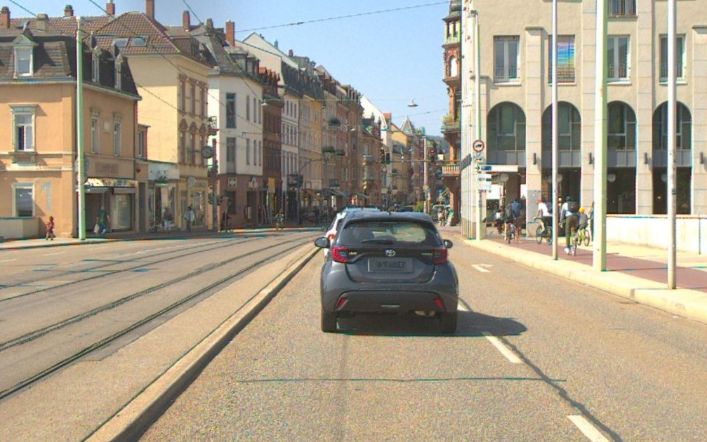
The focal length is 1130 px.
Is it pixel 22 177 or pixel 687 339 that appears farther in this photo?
pixel 22 177

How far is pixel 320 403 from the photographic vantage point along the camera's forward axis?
9.00 meters

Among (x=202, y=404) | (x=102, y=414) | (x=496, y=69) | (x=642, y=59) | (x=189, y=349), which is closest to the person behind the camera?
(x=102, y=414)

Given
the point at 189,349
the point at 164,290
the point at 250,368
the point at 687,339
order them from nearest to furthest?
the point at 250,368 → the point at 189,349 → the point at 687,339 → the point at 164,290

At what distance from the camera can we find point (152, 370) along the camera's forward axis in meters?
10.3

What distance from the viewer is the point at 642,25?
58.2 meters

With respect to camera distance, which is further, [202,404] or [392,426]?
[202,404]

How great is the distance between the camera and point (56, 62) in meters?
61.7

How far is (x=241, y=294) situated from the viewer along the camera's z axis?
65.0 ft

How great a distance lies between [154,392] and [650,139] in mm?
52275

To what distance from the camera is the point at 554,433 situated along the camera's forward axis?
7836 millimetres

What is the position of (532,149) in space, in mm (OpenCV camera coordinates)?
(9317, -3519, 58653)

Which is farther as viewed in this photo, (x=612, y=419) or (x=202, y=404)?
(x=202, y=404)

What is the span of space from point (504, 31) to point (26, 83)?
84.3 ft

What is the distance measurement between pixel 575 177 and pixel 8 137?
3153cm

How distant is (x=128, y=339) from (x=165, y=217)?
6267 centimetres

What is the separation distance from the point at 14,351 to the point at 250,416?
174 inches

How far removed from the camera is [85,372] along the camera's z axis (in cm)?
1028

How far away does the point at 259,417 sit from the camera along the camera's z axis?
8.49 m

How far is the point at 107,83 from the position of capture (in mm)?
66799

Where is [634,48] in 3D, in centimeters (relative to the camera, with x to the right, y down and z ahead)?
(1454, -854, 5829)

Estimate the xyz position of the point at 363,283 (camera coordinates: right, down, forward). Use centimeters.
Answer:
(12, 73, 1384)

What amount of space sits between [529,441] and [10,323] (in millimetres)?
9211
